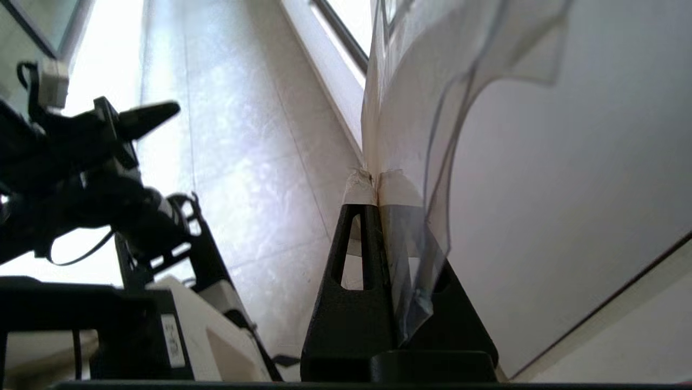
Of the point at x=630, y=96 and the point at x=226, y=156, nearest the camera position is the point at x=630, y=96.
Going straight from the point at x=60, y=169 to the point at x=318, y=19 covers 157.5 centimeters.
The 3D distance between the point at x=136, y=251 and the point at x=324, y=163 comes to 138.5 centimeters.
